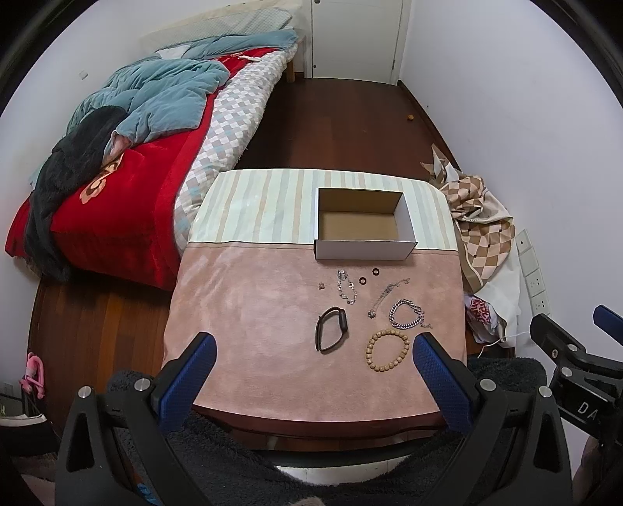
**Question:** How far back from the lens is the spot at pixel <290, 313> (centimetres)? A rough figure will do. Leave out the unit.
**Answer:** 41

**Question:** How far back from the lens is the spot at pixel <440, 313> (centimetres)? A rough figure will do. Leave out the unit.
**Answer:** 40

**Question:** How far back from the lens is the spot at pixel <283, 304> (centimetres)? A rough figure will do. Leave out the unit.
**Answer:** 41

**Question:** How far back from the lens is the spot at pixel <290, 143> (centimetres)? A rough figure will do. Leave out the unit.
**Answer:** 130

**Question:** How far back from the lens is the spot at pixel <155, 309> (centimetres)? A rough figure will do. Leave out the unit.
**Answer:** 84

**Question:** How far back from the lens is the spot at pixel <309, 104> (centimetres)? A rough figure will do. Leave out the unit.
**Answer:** 156

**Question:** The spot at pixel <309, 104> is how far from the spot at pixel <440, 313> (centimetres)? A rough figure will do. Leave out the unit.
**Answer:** 179

